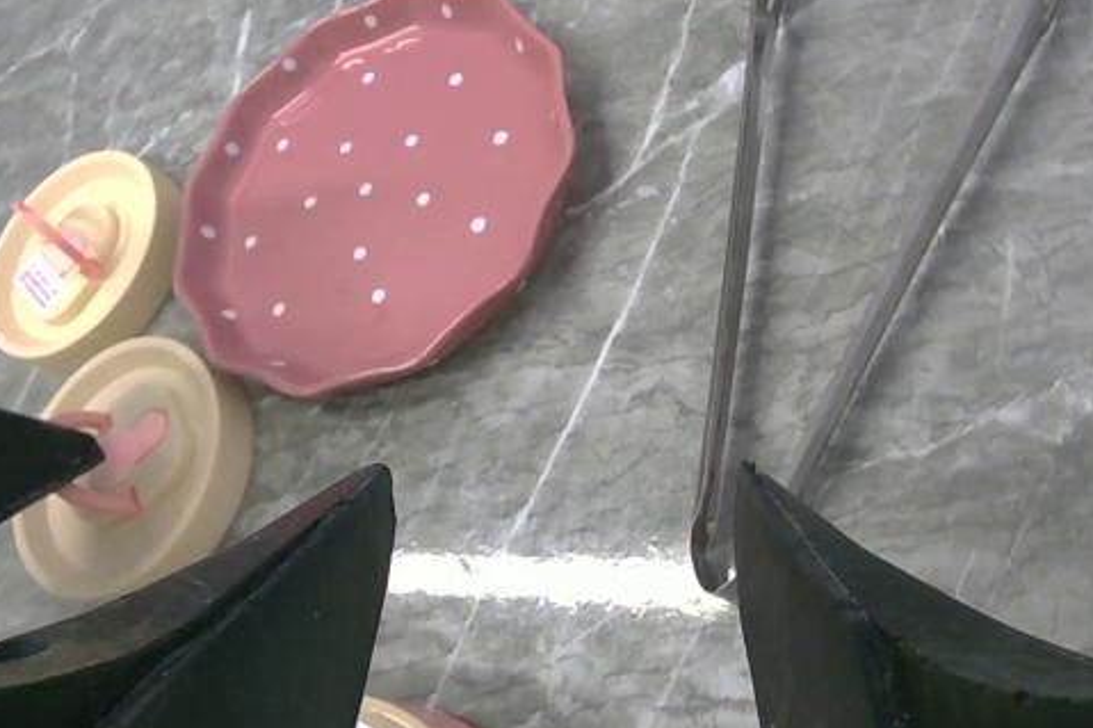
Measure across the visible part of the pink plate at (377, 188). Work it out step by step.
Real span: about 19.2 cm
Opposite edges: (211, 360), (539, 32)
Span in pixels = sqrt((539 - 211)^2 + (360 - 32)^2) = 464 px
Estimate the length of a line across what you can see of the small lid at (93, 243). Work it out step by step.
Real span: about 11.0 cm
Opposite edges: (35, 361), (136, 158)
Span in pixels = sqrt((136 - 35)^2 + (361 - 158)^2) = 227 px
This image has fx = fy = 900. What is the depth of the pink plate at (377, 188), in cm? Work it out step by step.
Distance from the camera = focal length * real span / span in pixels = 900 * 19.2 / 464 = 37.2 cm
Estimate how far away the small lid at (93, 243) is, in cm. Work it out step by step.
Distance from the camera = focal length * real span / span in pixels = 900 * 11.0 / 227 = 43.6 cm
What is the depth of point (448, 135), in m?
0.38
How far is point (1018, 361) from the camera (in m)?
0.28
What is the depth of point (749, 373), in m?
0.31
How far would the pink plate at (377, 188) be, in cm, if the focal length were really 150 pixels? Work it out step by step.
Distance from the camera = focal length * real span / span in pixels = 150 * 19.2 / 464 = 6.2 cm
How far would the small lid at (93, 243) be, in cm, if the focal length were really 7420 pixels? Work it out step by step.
Distance from the camera = focal length * real span / span in pixels = 7420 * 11.0 / 227 = 359.6 cm
